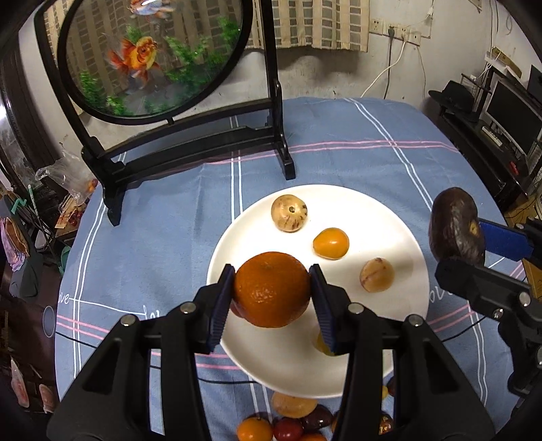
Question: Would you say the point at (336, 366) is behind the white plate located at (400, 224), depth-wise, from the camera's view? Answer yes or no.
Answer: No.

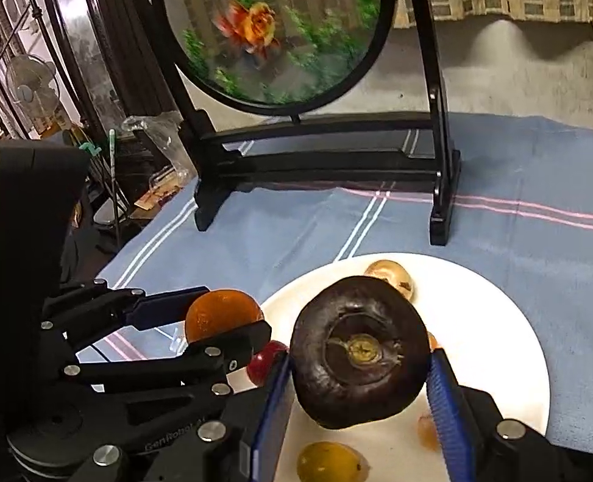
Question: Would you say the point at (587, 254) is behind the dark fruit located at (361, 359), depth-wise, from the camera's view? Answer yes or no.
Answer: Yes.

